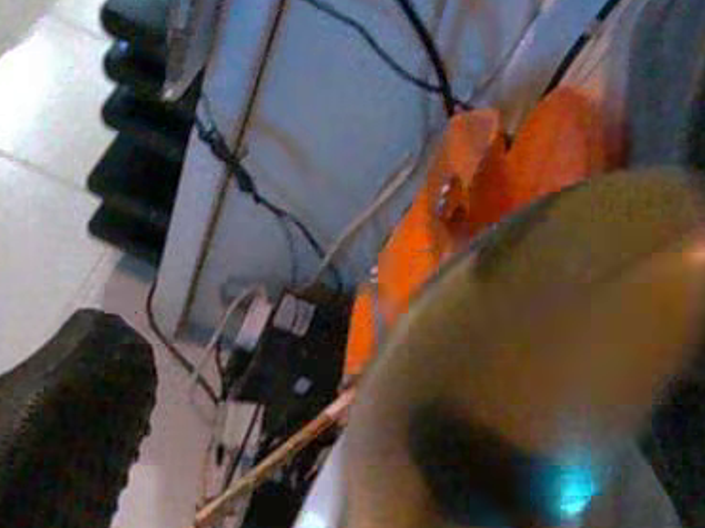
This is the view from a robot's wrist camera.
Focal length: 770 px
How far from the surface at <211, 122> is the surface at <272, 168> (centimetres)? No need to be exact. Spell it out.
Seven centimetres
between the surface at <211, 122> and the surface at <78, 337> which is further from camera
The surface at <211, 122>
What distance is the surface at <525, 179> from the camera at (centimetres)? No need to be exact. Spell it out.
Thirty-nine centimetres
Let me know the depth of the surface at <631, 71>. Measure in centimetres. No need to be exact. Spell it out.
Thirty-eight centimetres
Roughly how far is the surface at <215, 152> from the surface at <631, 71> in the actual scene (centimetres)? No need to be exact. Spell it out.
Thirty-two centimetres
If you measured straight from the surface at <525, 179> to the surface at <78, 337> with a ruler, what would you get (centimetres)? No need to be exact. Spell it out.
Thirty-three centimetres
